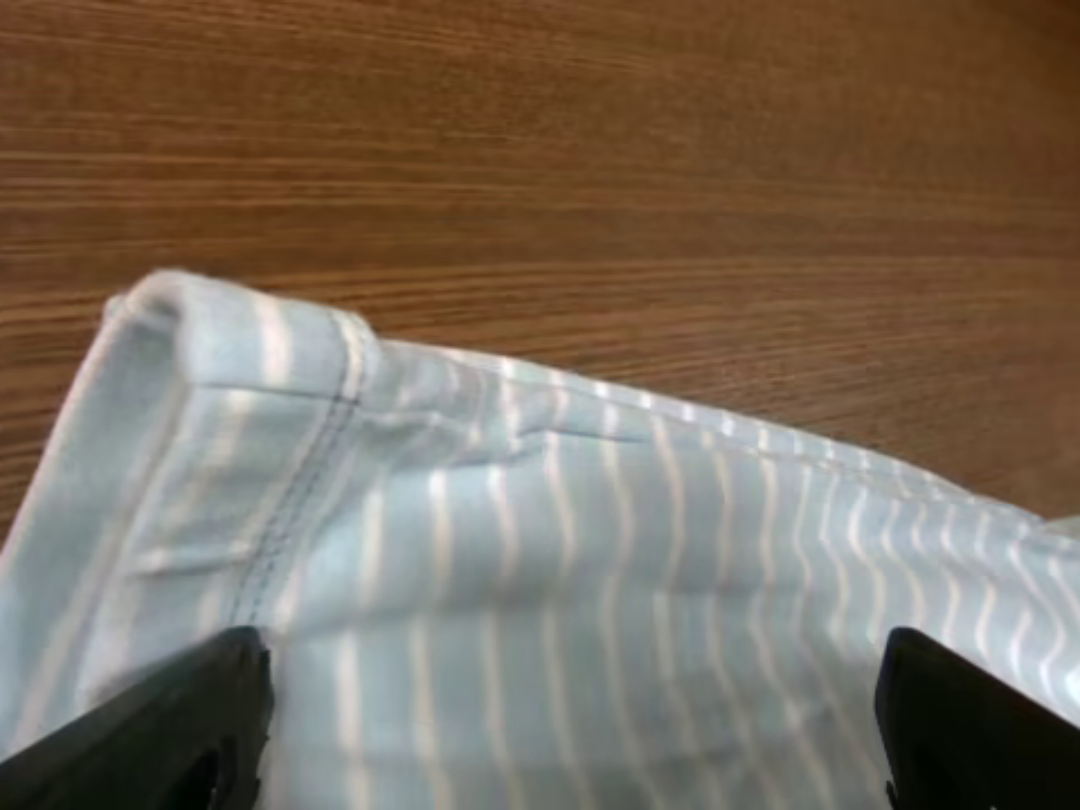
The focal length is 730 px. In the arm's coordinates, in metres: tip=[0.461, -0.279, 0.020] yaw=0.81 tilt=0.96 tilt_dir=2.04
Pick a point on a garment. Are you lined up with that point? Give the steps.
Garment: at (574, 577)
Going straight down, the gripper lands at: (506, 677)
Gap right in the image ≈ 0.010 m
Gap up in the image ≈ 0.017 m
Image right, in the arm's axes = (cos(yaw), sin(yaw)) = (cos(0.81), sin(0.81)) = (0.689, 0.724)
Image up, in the arm's axes = (-sin(yaw), cos(yaw)) = (-0.724, 0.689)
Move = gap right × image right + gap up × image up = 0.010 × (0.689, 0.724) + 0.017 × (-0.724, 0.689) = (-0.005, 0.019) m
New position = tip + move = (0.461, -0.279) + (-0.005, 0.019) = (0.456, -0.260) m
Distance to move = √((-0.005)² + 0.019²) = 0.01965 m
Lined up (within 0.02 m)? 0.01965 < 0.02, so yes
